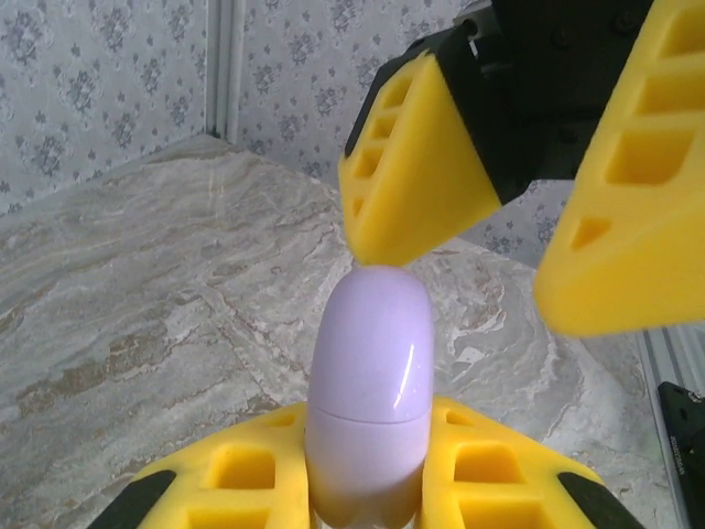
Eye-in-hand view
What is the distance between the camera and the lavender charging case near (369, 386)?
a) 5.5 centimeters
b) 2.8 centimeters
a

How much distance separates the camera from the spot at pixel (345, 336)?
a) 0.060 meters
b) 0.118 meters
a

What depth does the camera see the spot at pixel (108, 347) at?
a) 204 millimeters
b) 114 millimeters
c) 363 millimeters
c

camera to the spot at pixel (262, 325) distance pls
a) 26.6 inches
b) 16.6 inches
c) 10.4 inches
b

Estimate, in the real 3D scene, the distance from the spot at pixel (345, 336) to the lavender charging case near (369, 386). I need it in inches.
0.3 inches.

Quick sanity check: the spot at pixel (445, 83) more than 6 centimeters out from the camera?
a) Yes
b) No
a

